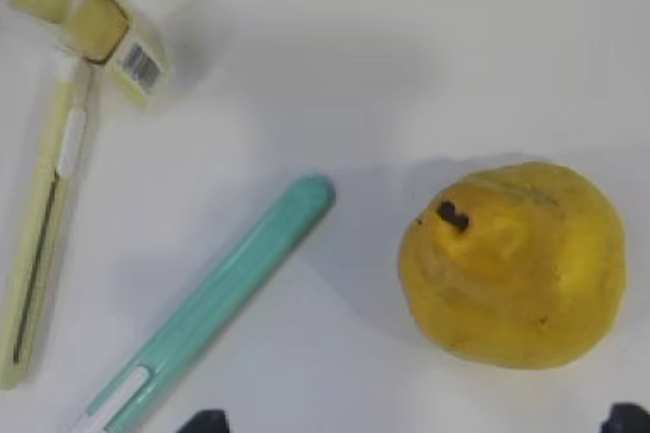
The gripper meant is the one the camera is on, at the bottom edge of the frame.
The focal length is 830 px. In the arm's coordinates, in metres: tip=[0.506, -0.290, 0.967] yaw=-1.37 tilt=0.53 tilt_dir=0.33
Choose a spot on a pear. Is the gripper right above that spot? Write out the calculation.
Pear: at (516, 265)
Going straight down, the gripper lands at: (437, 377)
Offset right in the image ≈ 0.023 m
Offset up in the image ≈ 0.033 m
Image right, in the arm's axes = (cos(yaw), sin(yaw)) = (cos(-1.37), sin(-1.37)) = (0.199, -0.980)
Image up, in the arm's axes = (-sin(yaw), cos(yaw)) = (0.980, 0.199)
Move = offset right · image right + offset up · image up = 0.023 · (0.199, -0.980) + 0.033 · (0.980, 0.199) = (0.037, -0.016) m
Target = tip + move = (0.506, -0.290) + (0.037, -0.016) = (0.543, -0.306) m
Length of the move = √(0.037² + (-0.016)²) = 0.040 m
Lined up (within 0.02 m)? 0.040 ≥ 0.02, so no
